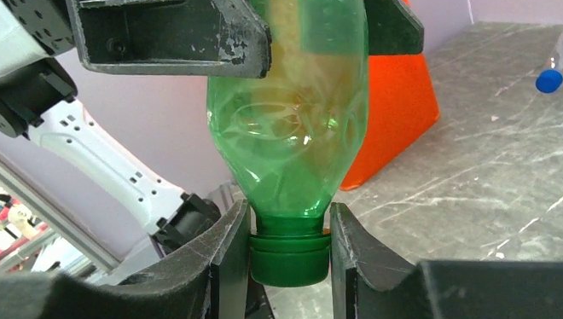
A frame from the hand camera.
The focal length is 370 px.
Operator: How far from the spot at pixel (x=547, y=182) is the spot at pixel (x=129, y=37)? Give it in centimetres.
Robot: Around 46.3 centimetres, point to point.
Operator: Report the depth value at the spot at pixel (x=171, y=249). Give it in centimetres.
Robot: The depth is 51.0 centimetres.
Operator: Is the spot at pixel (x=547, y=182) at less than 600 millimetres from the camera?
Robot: yep
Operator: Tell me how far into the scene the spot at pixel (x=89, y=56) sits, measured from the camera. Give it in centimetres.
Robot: Depth: 14.0 centimetres.
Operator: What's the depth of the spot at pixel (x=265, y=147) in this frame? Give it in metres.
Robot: It's roughly 0.119 metres from the lens.
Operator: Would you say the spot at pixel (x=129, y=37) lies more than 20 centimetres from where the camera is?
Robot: nope
